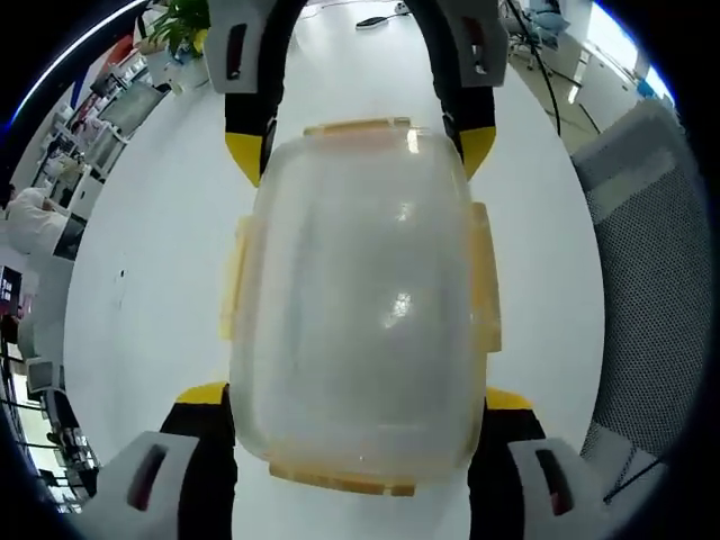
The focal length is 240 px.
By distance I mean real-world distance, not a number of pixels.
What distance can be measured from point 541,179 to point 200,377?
0.37 metres

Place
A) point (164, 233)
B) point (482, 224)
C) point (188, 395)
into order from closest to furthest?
point (188, 395)
point (482, 224)
point (164, 233)

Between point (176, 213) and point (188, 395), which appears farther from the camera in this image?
point (176, 213)

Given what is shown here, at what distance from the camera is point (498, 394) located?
82mm

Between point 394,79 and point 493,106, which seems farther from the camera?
point 394,79

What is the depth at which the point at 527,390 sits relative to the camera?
0.12 meters

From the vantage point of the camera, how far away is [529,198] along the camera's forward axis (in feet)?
0.53

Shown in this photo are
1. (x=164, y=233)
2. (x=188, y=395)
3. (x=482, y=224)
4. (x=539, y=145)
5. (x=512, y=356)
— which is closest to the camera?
(x=188, y=395)

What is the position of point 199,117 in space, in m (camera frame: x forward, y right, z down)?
(0.305, -0.304, -0.311)

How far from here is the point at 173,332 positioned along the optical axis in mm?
184

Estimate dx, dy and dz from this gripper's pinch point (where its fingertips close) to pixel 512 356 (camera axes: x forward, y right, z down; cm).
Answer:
(0.9, 11.0, 0.3)

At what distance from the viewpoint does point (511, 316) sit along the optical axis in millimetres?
141

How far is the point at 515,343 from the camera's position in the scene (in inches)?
5.33

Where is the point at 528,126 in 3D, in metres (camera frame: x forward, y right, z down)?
(0.181, 0.200, -0.178)

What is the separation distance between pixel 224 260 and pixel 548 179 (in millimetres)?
318

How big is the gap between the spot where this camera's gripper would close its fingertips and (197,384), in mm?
155

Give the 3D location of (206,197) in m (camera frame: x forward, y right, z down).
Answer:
(0.222, -0.172, -0.092)

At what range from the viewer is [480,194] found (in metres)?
0.17

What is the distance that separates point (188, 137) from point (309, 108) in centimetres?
25.1

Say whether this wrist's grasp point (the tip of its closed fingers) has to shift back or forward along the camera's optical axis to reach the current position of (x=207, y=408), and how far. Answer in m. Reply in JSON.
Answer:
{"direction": "back", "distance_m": 0.057}

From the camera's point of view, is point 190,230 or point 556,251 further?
point 190,230

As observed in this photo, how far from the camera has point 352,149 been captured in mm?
131

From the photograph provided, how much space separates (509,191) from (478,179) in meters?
0.03

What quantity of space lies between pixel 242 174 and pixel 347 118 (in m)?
0.13

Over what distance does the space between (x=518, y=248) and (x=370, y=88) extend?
0.25 metres

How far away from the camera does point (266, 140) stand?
9.1 centimetres

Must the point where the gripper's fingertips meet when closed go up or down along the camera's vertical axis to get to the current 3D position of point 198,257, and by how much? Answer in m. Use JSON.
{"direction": "up", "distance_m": 0.072}
